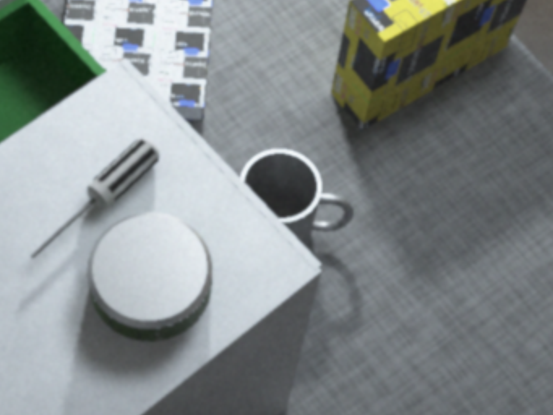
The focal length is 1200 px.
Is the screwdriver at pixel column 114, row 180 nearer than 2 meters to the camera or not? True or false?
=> true
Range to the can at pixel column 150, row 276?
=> 0.80 meters
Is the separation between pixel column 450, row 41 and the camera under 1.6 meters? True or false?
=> true
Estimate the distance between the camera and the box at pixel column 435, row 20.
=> 1.17 meters
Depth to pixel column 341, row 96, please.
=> 1.29 meters
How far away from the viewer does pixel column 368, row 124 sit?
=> 1.28 meters
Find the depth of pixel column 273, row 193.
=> 1.23 meters
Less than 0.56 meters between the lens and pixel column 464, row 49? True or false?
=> false
